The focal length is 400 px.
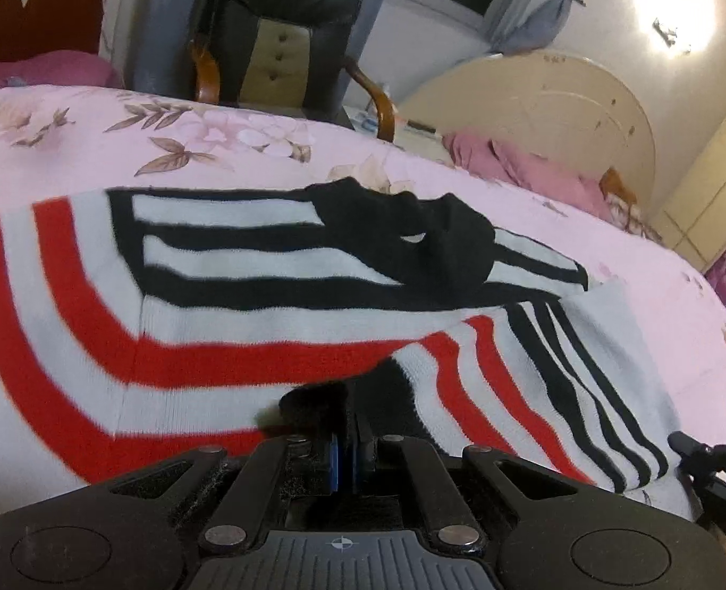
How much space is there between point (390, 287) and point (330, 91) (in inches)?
46.05

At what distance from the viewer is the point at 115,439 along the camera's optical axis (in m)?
0.110

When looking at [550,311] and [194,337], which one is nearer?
[194,337]

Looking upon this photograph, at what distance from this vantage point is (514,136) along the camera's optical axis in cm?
166.1

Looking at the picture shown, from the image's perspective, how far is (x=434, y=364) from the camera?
7.03 inches

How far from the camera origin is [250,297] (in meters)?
0.178

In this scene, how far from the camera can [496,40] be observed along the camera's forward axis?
1.356 meters

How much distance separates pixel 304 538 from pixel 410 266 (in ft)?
0.644

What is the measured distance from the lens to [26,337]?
0.364 feet

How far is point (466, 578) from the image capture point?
0.048 metres

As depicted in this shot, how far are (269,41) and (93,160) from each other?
1.009m

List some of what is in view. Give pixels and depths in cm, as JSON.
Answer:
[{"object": "black chair", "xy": [289, 38], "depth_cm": 98.2}, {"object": "pink floral bedsheet", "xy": [77, 133], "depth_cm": 20.6}, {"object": "small white sweater", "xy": [258, 325], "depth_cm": 17.0}, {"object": "cream headboard", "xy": [554, 110], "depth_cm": 157.2}]

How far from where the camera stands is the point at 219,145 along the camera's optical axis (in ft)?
0.825

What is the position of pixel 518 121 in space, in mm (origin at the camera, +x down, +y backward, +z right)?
(-799, -1598, 714)

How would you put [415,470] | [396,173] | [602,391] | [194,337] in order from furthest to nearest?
[396,173]
[602,391]
[194,337]
[415,470]

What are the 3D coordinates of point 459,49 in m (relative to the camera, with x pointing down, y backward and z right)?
(-1.025, -1.395, 0.409)

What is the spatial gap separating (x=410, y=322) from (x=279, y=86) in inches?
43.57
